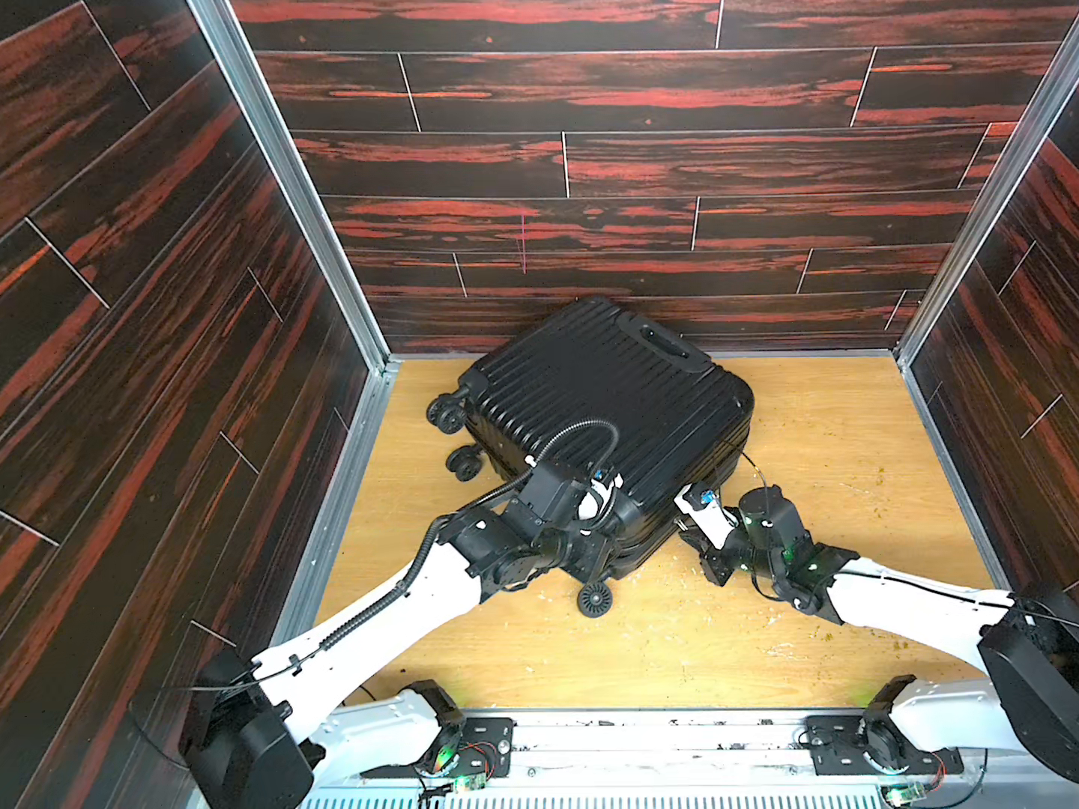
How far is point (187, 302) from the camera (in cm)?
71.5
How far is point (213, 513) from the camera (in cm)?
76.1
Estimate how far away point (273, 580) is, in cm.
89.2
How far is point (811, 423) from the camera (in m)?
1.114
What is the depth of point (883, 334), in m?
1.227
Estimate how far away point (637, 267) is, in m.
1.058
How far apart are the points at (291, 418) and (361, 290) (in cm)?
31.8
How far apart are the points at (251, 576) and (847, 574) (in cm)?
84.5
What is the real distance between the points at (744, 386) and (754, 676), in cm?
44.4
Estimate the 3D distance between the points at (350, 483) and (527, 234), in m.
0.577
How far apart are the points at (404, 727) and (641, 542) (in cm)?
37.7
